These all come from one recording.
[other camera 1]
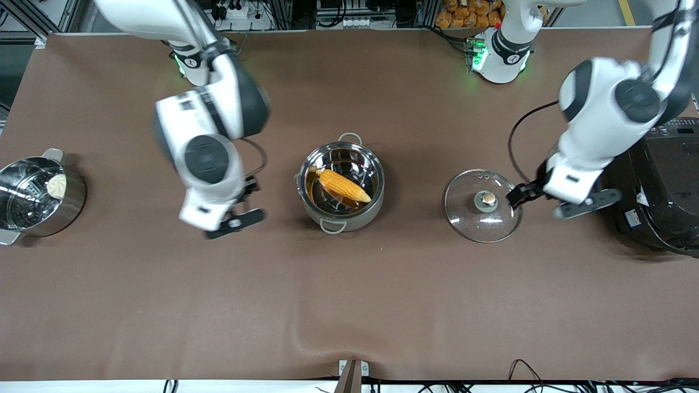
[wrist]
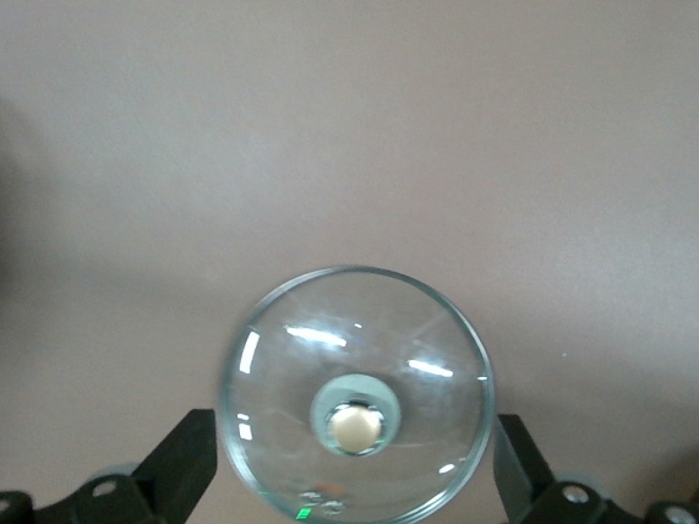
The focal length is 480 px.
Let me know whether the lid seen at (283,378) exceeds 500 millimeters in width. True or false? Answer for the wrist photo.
False
